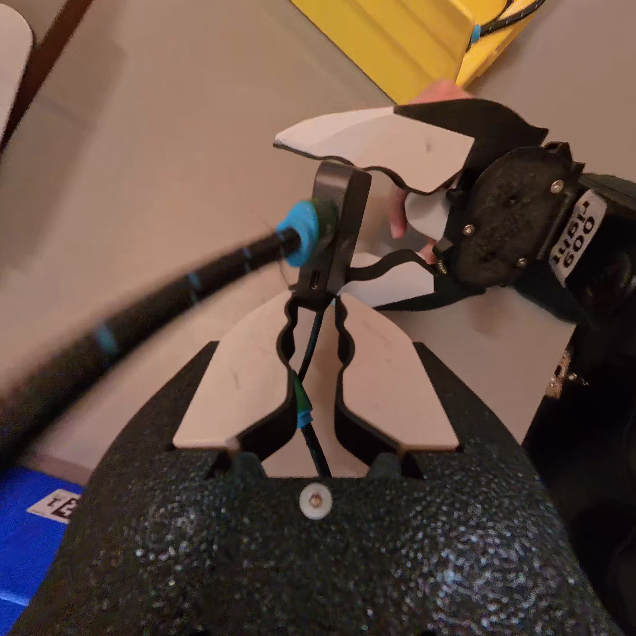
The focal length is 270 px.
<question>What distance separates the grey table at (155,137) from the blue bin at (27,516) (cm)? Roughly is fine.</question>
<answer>33</answer>
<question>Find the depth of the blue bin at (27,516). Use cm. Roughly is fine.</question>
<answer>20</answer>
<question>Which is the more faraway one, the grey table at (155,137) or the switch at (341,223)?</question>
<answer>grey table</answer>
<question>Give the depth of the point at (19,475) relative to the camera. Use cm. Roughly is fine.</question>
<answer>23</answer>
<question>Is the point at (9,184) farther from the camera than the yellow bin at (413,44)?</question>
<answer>yes</answer>
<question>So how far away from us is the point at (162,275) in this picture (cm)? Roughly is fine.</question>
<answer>26</answer>
